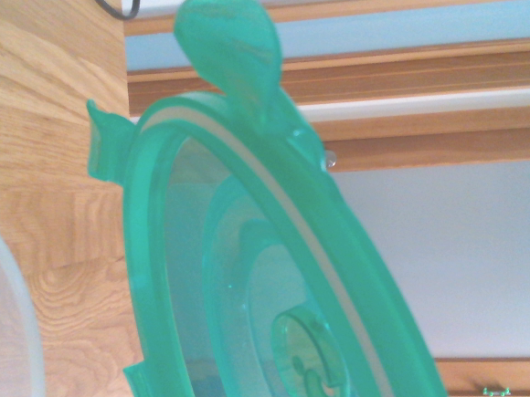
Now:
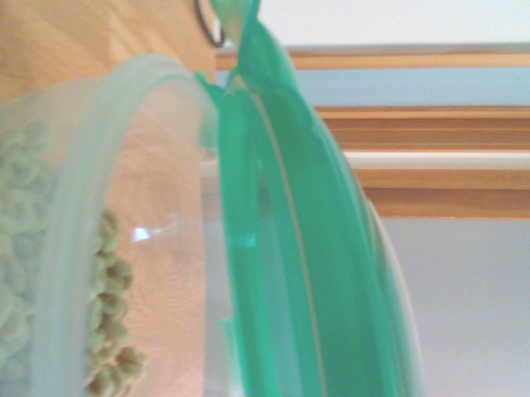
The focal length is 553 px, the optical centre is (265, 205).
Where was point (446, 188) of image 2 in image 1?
[440, 133]
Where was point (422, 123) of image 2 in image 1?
[411, 67]
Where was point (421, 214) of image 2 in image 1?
[415, 161]
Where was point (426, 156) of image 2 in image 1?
[417, 101]
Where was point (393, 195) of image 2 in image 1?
[386, 145]
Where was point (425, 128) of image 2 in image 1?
[414, 72]
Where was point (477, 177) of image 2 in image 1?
[472, 119]
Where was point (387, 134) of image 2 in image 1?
[376, 81]
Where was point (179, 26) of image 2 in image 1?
[54, 7]
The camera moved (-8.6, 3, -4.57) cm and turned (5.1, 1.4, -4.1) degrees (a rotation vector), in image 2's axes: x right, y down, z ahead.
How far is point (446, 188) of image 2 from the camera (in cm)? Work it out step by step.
Same point in image 1: (440, 133)
Lens distortion: small
With the camera's turn undone = (440, 133) rotated by (-5.1, -1.4, 4.1) degrees = (427, 195)
Parallax in x = 427 - 446 = -19 px
Pixels from centre = 427 - 265 = 162 px
Depth = (focal length * move right - pixels from centre * move ahead) / parallax = (553 * (-8.6) - 162 * (-4.57)) / (-19) = (-4755.8 - (-740.34)) / (-19) = -4015.46 / (-19) = 211.3 cm
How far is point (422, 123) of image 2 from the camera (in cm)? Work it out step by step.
Same point in image 1: (411, 67)
Lens distortion: small
With the camera's turn undone = (411, 67) rotated by (-5.1, -1.4, 4.1) degrees = (402, 129)
Parallax in x = 402 - 422 = -20 px
Pixels from centre = 402 - 265 = 137 px
Depth = (focal length * move right - pixels from centre * move ahead) / parallax = (553 * (-8.6) - 137 * (-4.57)) / (-20) = (-4755.8 - (-626.09)) / (-20) = -4129.71 / (-20) = 206.5 cm
